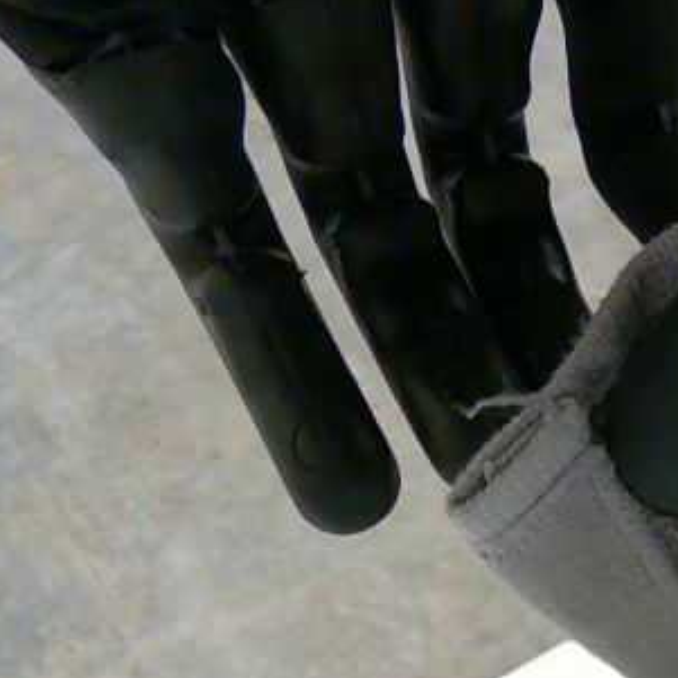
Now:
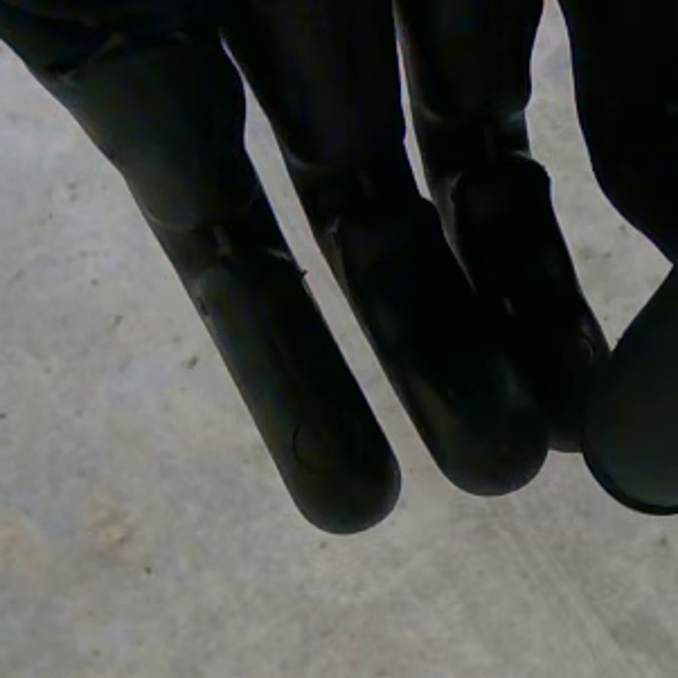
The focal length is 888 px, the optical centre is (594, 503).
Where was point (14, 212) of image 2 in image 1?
out of view
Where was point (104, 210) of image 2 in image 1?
out of view
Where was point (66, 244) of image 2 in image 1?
out of view
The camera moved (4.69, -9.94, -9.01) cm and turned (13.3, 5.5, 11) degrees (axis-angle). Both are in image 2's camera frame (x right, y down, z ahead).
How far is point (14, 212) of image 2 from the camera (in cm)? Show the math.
Match in image 1: out of view, so can't triangulate
Estimated depth ≈ 64.2 cm
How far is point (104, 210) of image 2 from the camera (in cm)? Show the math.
Match in image 1: out of view, so can't triangulate
Estimated depth ≈ 66.3 cm
